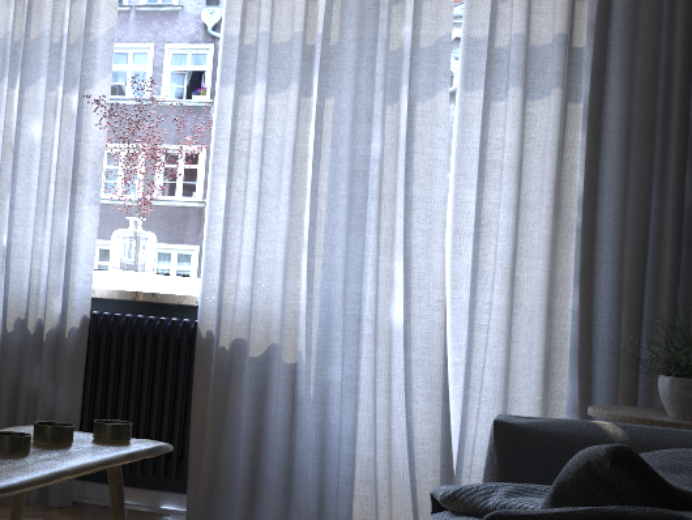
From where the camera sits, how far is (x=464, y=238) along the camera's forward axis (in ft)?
13.3

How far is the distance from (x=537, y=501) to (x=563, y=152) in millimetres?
1886

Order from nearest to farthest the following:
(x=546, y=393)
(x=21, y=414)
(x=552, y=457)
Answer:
(x=552, y=457), (x=546, y=393), (x=21, y=414)

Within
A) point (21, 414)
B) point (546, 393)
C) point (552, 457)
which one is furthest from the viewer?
point (21, 414)

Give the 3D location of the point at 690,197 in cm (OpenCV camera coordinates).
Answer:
(113, -21, 394)

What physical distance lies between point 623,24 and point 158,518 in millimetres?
2410

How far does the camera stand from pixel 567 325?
3.93 m

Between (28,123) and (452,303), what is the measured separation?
1764mm

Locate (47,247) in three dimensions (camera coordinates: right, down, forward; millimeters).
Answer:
(-1144, -47, 4364)

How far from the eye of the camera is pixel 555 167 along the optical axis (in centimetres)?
402

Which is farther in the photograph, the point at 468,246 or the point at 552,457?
the point at 468,246

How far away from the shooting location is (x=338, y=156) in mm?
4151

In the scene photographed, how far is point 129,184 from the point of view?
14.7 ft

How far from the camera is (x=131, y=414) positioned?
4.29m

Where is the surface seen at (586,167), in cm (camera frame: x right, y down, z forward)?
(80, -31, 395)

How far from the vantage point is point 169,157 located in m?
4.71

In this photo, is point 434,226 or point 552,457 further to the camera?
point 434,226

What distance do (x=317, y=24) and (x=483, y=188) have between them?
2.82ft

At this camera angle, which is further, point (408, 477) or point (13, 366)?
point (13, 366)

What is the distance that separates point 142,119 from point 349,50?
40.7 inches

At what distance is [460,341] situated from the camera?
404cm

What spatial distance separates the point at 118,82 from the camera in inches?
188

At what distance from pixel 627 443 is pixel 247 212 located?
6.11ft
